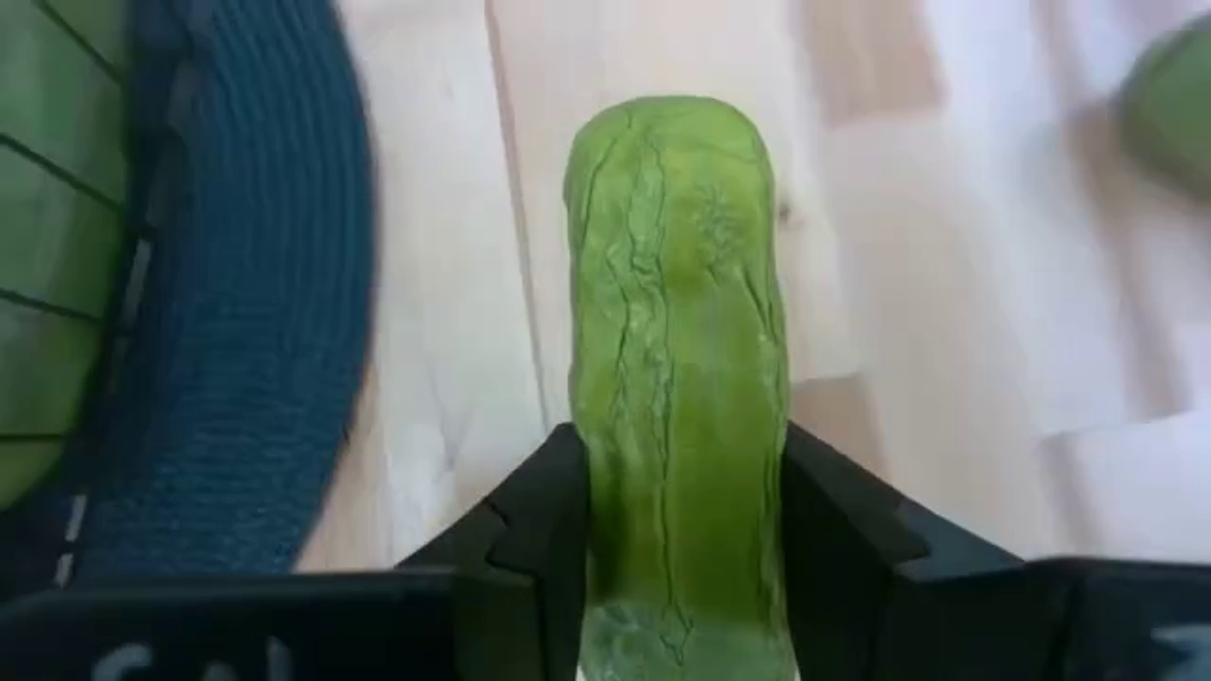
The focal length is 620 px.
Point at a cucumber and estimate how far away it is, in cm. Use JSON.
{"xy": [678, 333], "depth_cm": 9.0}
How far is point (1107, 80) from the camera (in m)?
0.19
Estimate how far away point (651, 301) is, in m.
0.09
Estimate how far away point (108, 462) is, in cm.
16.6
